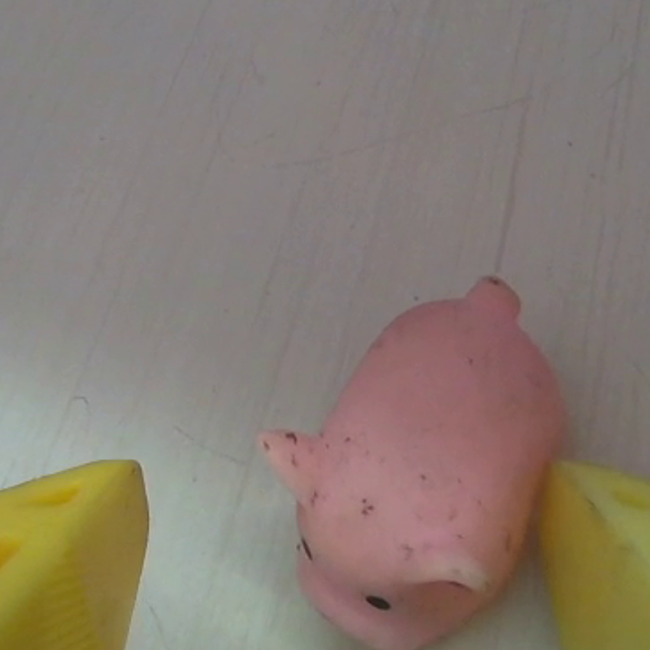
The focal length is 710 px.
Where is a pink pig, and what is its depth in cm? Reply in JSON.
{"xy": [415, 485], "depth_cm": 7.8}
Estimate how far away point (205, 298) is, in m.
0.141
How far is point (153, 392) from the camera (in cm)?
13.5
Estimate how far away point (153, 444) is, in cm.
13.0
